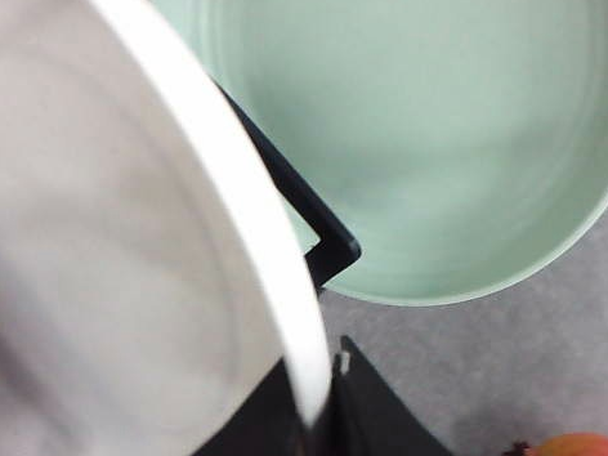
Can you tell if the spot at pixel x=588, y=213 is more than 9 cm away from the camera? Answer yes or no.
yes
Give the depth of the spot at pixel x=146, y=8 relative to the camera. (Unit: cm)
9.0 cm
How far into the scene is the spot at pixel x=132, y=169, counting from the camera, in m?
0.134 m
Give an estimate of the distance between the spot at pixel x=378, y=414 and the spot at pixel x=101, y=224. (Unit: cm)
8.7 cm
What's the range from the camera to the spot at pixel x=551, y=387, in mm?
325 mm
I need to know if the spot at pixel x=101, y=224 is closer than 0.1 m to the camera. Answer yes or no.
no
